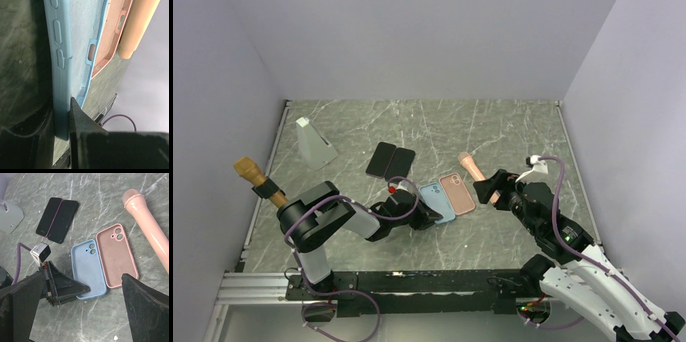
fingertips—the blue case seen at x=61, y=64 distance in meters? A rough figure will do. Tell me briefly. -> Straight-line range from the fingertips to the blue case seen at x=61, y=64: 0.06 m.
